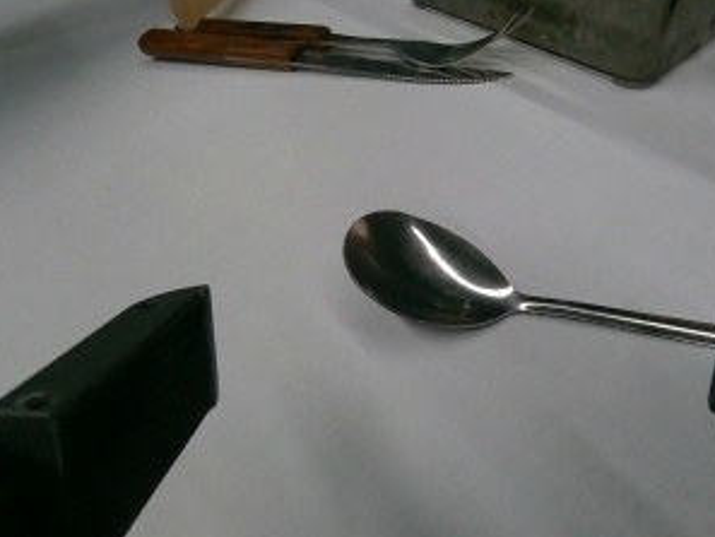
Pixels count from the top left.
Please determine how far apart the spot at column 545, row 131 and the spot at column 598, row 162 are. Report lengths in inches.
About 1.0 in apart.
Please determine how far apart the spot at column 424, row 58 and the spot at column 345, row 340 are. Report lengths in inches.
About 5.9 in apart.
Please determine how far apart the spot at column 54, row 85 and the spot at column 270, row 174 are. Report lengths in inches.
About 7.1 in apart.
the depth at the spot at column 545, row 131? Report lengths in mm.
Its depth is about 189 mm.
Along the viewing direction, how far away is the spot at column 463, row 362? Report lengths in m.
0.137 m.
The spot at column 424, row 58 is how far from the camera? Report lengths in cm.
The spot at column 424, row 58 sits about 23.8 cm away.
